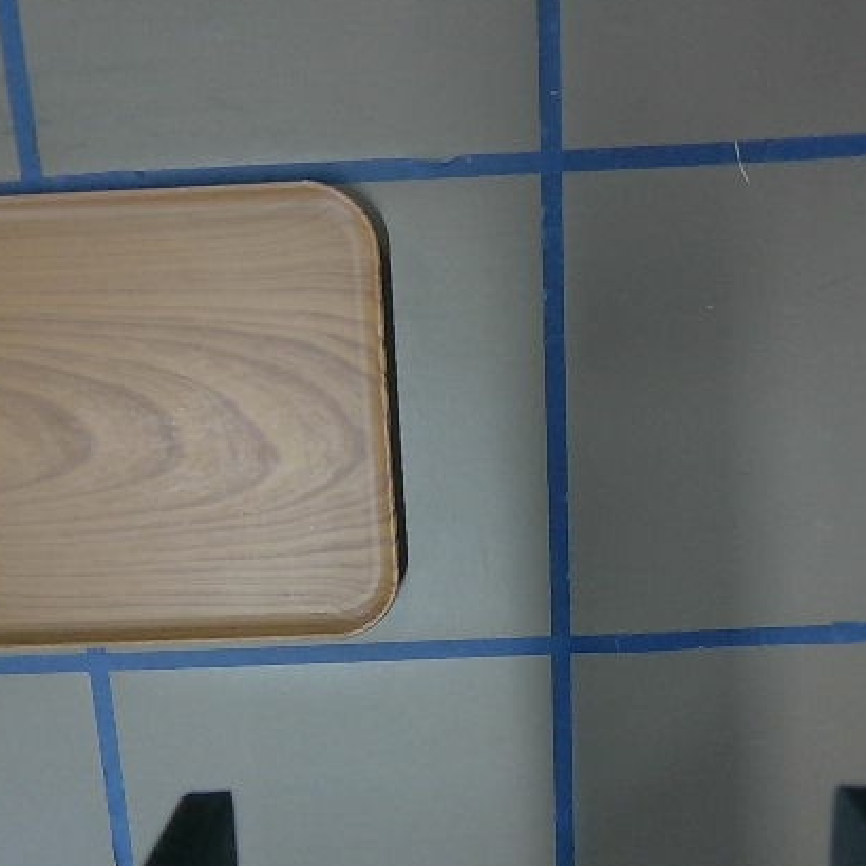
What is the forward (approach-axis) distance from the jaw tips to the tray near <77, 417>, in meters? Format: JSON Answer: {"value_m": 0.325}
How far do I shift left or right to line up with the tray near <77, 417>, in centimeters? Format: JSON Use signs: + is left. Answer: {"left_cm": 19.6}
